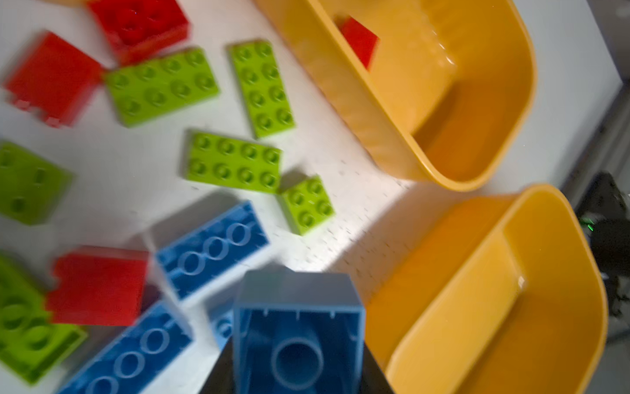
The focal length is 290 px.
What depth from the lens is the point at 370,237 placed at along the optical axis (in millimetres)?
259

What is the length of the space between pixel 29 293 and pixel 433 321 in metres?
0.298

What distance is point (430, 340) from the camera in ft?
0.926

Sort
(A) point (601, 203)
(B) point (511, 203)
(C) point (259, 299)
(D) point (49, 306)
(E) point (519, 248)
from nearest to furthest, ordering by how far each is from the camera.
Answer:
1. (C) point (259, 299)
2. (D) point (49, 306)
3. (B) point (511, 203)
4. (E) point (519, 248)
5. (A) point (601, 203)

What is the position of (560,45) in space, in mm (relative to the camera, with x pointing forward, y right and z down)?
(397, 318, -186)

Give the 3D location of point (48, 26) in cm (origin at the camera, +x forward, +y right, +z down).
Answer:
(15.8, -15.9, -9.5)

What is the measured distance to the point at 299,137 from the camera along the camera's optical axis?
0.755 ft

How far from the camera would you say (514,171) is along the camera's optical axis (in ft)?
1.142

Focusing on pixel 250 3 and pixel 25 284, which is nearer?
pixel 25 284

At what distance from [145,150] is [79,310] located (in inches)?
3.58

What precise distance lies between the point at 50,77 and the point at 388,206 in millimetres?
251

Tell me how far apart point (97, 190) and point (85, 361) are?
0.304 feet

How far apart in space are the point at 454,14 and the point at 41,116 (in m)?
0.328

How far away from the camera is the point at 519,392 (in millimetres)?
279

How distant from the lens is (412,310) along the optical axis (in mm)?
201

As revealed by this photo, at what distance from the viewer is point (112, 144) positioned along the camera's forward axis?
0.570 ft

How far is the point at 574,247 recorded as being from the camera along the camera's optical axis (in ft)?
0.935

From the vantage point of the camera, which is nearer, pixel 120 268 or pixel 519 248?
pixel 120 268

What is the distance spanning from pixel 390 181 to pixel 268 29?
0.517ft

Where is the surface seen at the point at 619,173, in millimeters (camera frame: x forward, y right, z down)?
(446, 427, -33)

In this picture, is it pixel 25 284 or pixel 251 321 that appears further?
pixel 25 284

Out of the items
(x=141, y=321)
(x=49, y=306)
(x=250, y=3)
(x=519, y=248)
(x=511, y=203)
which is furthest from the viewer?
(x=519, y=248)

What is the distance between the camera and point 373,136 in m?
0.223
